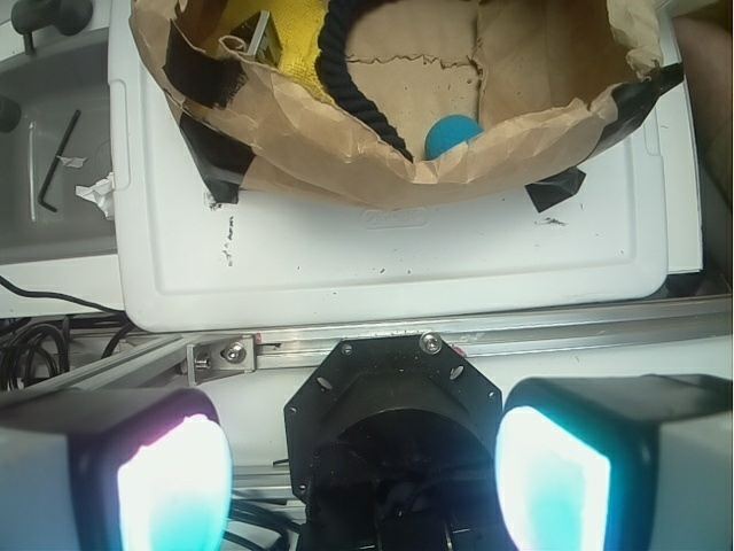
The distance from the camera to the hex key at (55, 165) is 35.7 centimetres.
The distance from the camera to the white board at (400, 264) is 28.6 centimetres.
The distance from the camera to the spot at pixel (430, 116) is 28.6 centimetres.
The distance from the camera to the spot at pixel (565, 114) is 15.9 centimetres.
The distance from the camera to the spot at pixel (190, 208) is 28.7 centimetres.
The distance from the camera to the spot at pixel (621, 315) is 28.6 centimetres.
